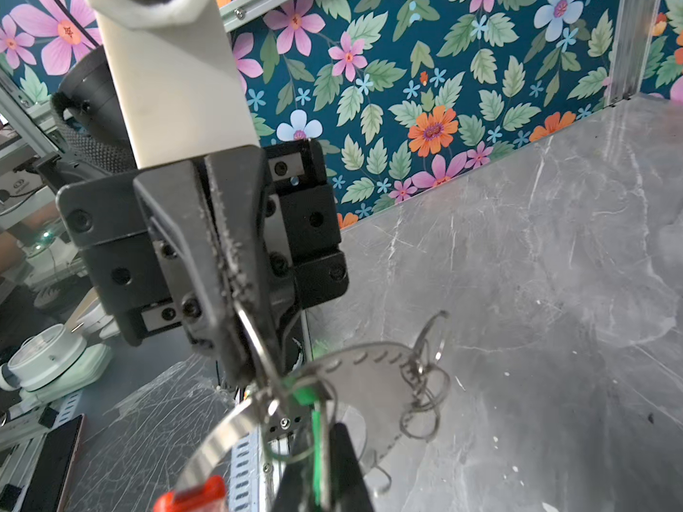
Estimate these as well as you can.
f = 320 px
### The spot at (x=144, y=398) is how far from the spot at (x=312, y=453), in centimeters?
Approximately 57.8 cm

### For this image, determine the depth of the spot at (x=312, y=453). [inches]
Approximately 3.0 in

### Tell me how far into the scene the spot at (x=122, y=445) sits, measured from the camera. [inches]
Approximately 18.6 in

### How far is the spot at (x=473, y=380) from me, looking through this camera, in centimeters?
Approximately 38.5 cm

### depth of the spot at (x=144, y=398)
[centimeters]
Approximately 52.0 cm

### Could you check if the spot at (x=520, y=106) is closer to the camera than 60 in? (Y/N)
Y

